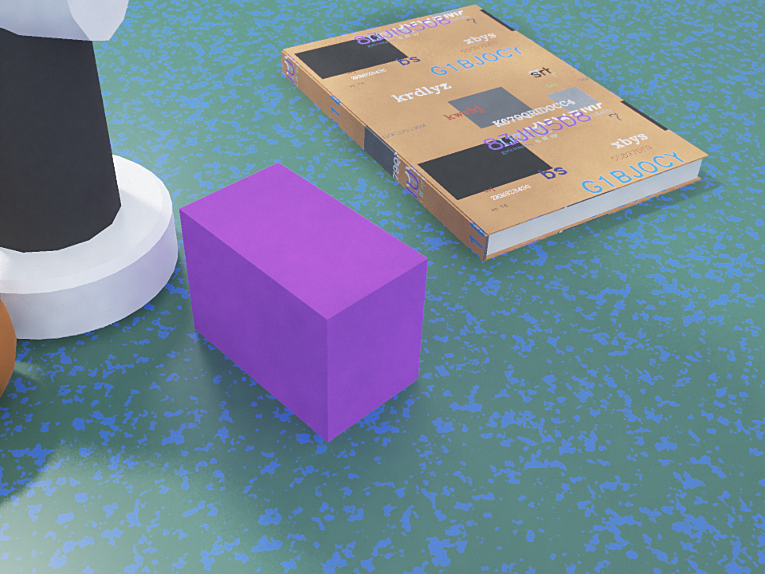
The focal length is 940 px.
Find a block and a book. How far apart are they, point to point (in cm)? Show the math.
Block: at (305, 296), depth ≈ 35.5 cm
Book: at (490, 127), depth ≈ 55.3 cm
Difference across the image ≈ 13.4 cm
Depth difference = 55.3 − 35.5 = 19.8 cm
Distance = √(difference across the image² + depth difference²) = √(13.4² + 19.8²) = 23.9 cm
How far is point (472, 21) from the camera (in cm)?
66.3
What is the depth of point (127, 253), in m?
0.425
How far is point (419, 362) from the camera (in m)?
0.427
